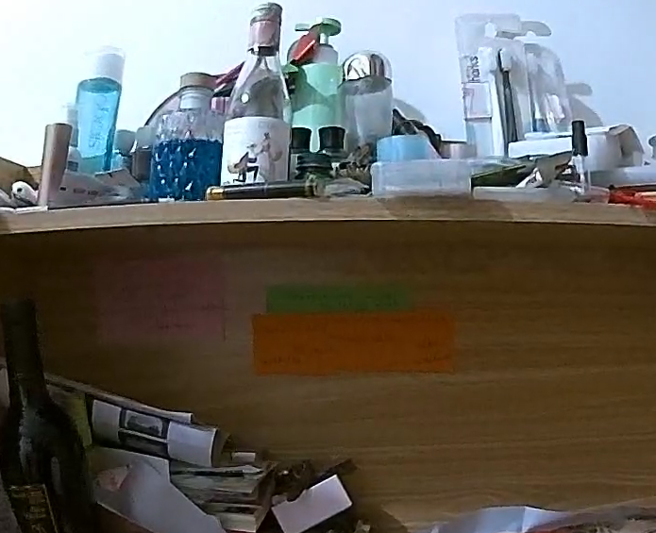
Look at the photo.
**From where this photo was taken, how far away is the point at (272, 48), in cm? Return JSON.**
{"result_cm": 43.9}

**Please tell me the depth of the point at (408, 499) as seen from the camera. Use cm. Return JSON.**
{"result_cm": 57.1}

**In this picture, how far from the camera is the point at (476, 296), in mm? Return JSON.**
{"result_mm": 581}

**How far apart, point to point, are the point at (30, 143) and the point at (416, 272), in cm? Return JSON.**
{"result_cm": 47.5}

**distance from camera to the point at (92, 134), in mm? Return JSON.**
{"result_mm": 486}

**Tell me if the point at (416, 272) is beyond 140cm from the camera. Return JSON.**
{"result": false}

